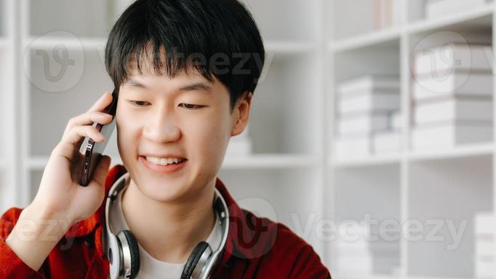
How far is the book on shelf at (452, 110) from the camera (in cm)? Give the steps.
Opposite edges: (413, 112), (492, 108)
True size ~ 23.6 cm
Apparent size = sqrt((492 - 413)**2 + (112 - 108)**2) = 79 px
Focal length ~ 1040 px
Distance from the camera = focal length * true size / apparent size = 1040 * 23.6 / 79 = 310.7 cm
